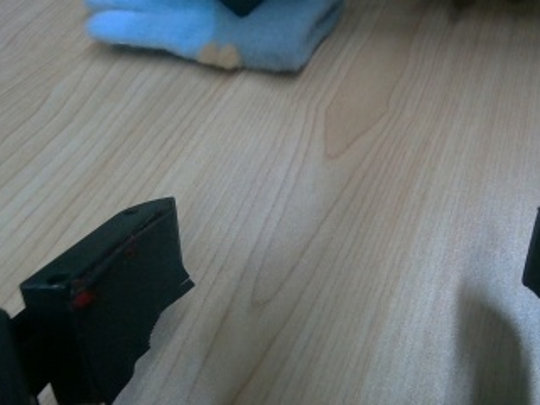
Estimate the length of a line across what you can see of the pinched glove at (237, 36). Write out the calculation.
Actual size ≈ 11.1 cm
Endpoints: (91, 36), (326, 36)
Size in pixels = 326 - 91 = 235 px
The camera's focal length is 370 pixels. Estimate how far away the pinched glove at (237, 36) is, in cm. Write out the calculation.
Distance = focal length * actual size / size in pixels = 370 * 11.1 / 235 = 17.5 cm
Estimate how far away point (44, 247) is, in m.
0.12
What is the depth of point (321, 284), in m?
0.11
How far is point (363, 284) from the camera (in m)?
0.11
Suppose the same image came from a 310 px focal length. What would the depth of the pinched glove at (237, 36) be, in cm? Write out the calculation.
Distance = focal length * actual size / size in pixels = 310 * 11.1 / 235 = 14.6 cm
